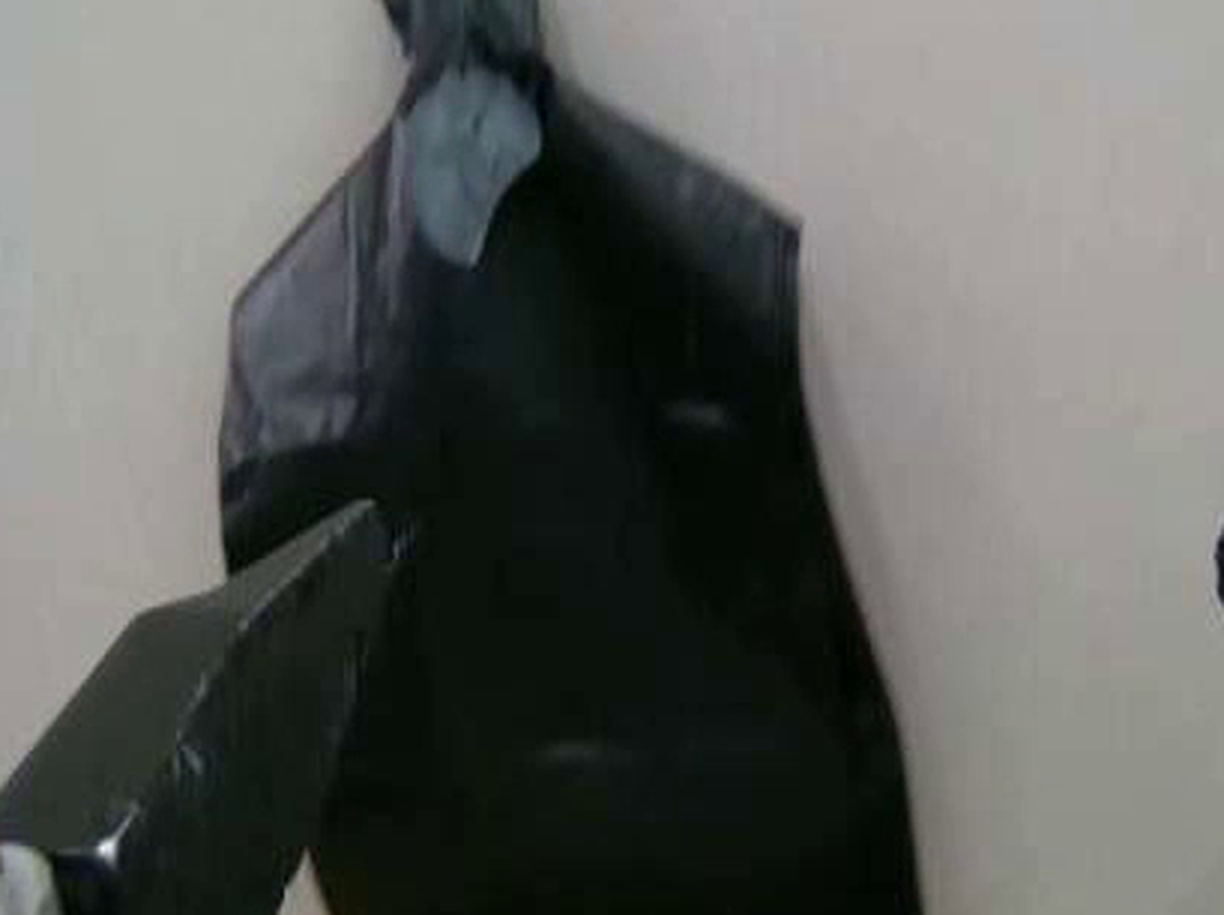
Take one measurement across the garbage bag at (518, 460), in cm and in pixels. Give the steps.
Actual size ≈ 28.4 cm
Opposite edges: (222, 519), (803, 404)
Size in pixels = sqrt((803 - 222)^2 + (519 - 404)^2) = 592 px
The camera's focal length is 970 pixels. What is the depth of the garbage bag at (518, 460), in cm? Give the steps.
Distance from the camera = focal length * actual size / size in pixels = 970 * 28.4 / 592 = 46.5 cm
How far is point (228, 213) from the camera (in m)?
0.51
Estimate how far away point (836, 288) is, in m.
0.48
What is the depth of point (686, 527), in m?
0.44
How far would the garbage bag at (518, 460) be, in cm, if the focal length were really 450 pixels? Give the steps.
Distance from the camera = focal length * actual size / size in pixels = 450 * 28.4 / 592 = 21.6 cm
